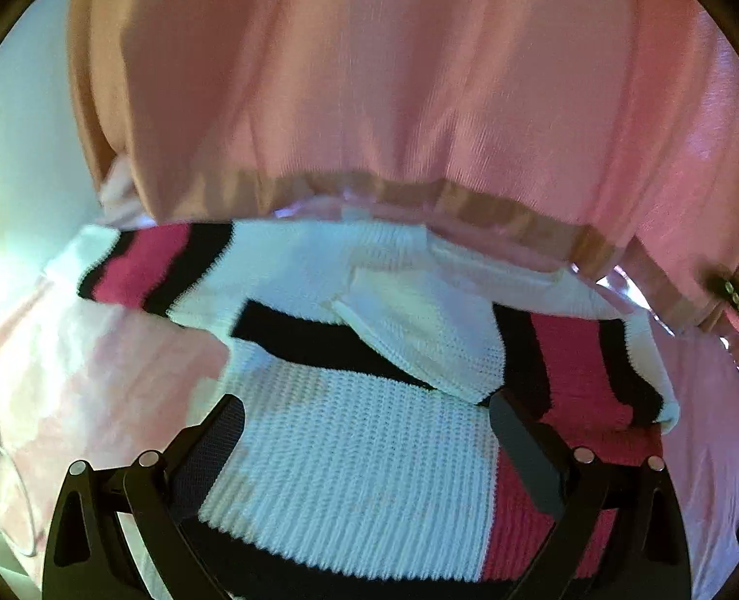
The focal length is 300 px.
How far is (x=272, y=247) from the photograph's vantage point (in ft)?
1.025

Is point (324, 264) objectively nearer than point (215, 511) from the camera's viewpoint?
No

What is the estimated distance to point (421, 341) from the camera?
0.253m

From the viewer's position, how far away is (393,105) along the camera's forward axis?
0.246 m

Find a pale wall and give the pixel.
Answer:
[19,150]

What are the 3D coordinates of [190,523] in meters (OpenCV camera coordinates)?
(-0.120, 0.149, 0.134)

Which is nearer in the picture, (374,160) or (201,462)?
(201,462)

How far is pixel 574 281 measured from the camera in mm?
332

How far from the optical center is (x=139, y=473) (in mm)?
54

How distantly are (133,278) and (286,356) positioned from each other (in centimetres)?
21.8

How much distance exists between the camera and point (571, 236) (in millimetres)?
329

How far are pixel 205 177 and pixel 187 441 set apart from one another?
29.6 cm

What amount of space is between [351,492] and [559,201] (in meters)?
0.365

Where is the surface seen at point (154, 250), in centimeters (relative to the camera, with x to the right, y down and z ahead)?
(-26.2, -6.2, 29.8)

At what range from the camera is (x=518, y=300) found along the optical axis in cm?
30.0

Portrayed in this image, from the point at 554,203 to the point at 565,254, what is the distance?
3.45 inches

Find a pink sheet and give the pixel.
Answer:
[97, 379]

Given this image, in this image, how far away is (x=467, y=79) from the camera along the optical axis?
0.221 meters

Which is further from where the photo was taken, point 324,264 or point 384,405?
point 324,264

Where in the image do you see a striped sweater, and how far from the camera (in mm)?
[365,457], 187 mm
